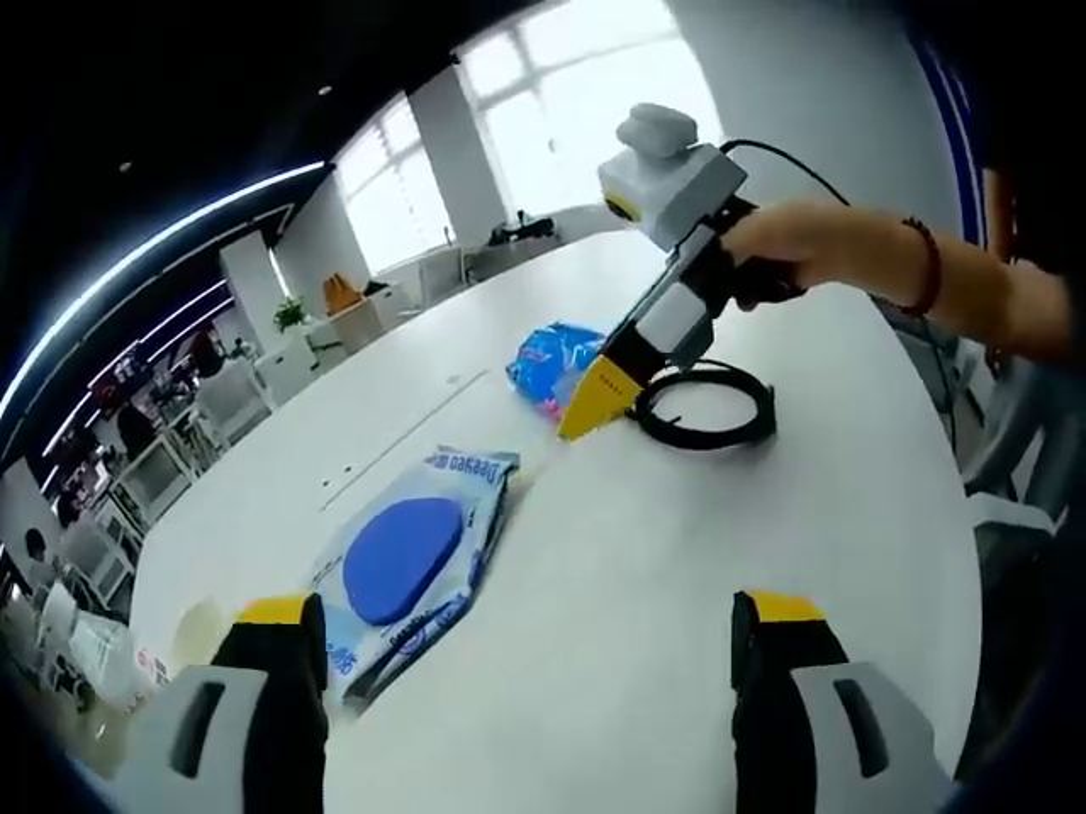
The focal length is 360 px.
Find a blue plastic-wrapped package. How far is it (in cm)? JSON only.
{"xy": [555, 355], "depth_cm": 36.0}
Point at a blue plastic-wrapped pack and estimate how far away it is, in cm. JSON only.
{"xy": [397, 575], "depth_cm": 22.6}
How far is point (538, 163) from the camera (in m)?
2.181
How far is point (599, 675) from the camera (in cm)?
15.3
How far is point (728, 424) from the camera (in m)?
0.276
